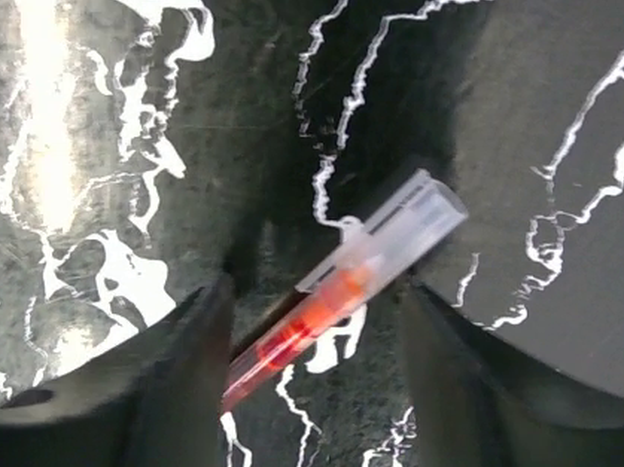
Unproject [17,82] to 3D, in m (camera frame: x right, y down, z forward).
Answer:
(-0.064, -0.033, 0.126)

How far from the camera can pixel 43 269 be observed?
0.153 meters

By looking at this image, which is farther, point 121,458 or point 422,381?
point 422,381

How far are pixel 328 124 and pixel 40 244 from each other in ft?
0.262

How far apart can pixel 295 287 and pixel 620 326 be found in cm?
8.8

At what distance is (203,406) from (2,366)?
0.092m

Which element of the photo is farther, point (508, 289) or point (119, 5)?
point (508, 289)

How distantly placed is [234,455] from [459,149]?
123mm

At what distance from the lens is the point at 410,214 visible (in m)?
0.136

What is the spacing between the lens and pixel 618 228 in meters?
0.140

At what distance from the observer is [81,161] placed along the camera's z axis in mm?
136

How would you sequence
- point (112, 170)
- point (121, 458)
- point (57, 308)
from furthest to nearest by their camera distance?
point (57, 308), point (112, 170), point (121, 458)

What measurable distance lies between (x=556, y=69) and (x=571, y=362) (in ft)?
0.281

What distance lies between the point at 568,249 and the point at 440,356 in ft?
0.211

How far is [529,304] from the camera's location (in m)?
0.153

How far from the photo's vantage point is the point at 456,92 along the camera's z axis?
0.124 m

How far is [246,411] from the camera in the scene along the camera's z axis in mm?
178

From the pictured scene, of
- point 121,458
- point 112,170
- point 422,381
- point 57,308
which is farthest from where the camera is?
point 57,308

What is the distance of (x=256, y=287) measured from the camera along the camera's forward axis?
153mm

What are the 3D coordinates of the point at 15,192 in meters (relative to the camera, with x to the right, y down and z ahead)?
(-0.072, -0.010, 0.141)

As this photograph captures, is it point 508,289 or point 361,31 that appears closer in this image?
point 361,31

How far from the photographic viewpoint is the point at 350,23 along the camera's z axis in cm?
11.7

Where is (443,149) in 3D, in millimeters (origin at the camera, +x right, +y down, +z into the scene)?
(30, -19, 130)
